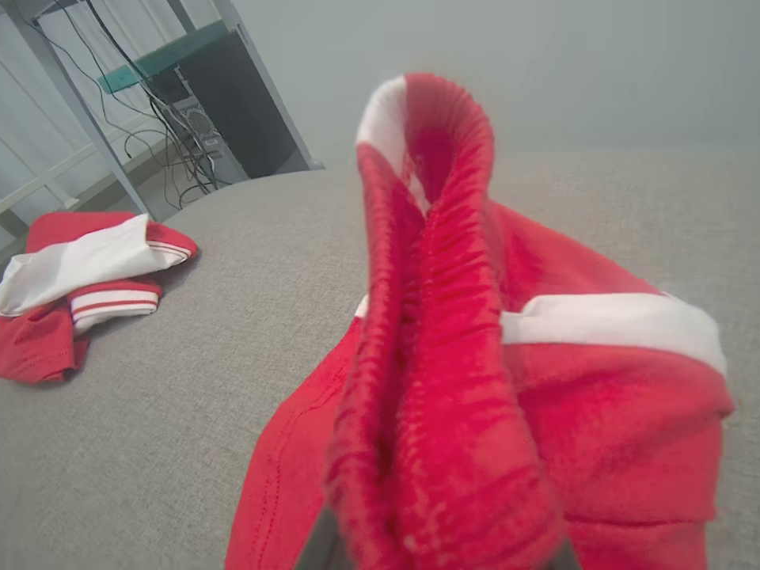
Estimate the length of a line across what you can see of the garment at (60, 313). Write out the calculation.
Real size ≈ 16.5 cm
Endpoints: (14, 379), (131, 214)
Size in pixels = sqrt((131 - 14)^2 + (379 - 214)^2) = 202 px
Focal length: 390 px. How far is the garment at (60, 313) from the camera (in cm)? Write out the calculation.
Depth = focal length * real size / size in pixels = 390 * 16.5 / 202 = 31.9 cm
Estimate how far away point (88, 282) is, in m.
0.302
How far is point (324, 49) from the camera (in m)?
0.646
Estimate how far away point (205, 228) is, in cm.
42.2
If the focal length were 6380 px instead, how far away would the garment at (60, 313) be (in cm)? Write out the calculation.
Depth = focal length * real size / size in pixels = 6380 * 16.5 / 202 = 521.1 cm
